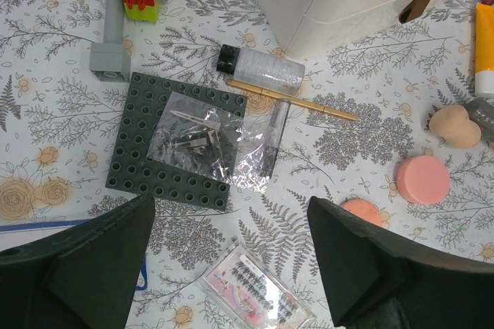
To sit at the horizontal centre of the frame, the dark-grey baseplate @ (138, 175) should move right.
Looking at the pink disc @ (423, 178), you'd find the gripper off to the left in this shot.
